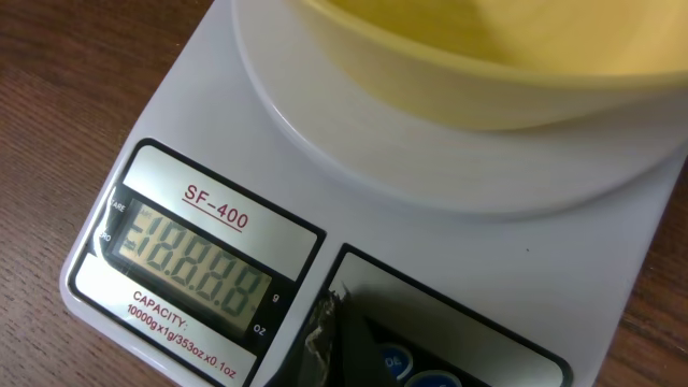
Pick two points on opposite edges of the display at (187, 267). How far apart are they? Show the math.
Physical size ≈ 1.8 cm
Edge pixels: (176, 287), (205, 238)
Apparent size = sqrt((205 - 176)^2 + (287 - 238)^2) = 57 px
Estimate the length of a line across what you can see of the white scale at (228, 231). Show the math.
Physical size ≈ 15.5 cm
Edge pixels: (115, 165), (630, 290)
Apparent size = sqrt((630 - 115)^2 + (290 - 165)^2) = 530 px
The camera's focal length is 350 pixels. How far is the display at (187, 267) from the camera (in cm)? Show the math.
Distance from the camera = focal length * physical size / apparent size = 350 * 1.8 / 57 = 11.1 cm
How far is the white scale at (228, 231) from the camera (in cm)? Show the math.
Distance from the camera = focal length * physical size / apparent size = 350 * 15.5 / 530 = 10.2 cm
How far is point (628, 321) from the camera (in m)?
0.11
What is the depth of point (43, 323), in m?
0.12
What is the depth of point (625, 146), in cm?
8.5
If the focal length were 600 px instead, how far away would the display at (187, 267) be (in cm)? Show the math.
Distance from the camera = focal length * physical size / apparent size = 600 * 1.8 / 57 = 18.9 cm
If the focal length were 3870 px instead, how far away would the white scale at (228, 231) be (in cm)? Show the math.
Distance from the camera = focal length * physical size / apparent size = 3870 * 15.5 / 530 = 113.2 cm
